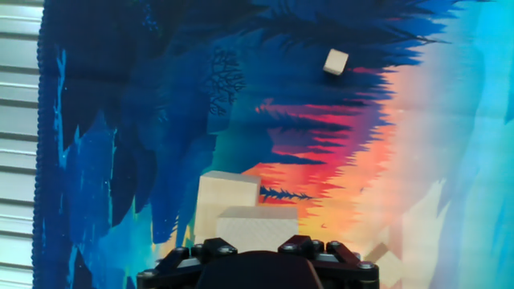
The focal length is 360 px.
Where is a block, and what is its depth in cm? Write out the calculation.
Location: (338, 57)
Edges: (331, 73), (339, 52)
Size in pixels = √((339 - 331)² + (73 - 52)²) = 22 px
True size ≈ 2.4 cm
Depth = focal length · true size / size in pixels = 360 · 2.4 / 22 = 39.3 cm
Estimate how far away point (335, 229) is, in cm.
42.2
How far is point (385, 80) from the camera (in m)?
0.412
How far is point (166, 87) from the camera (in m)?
0.427
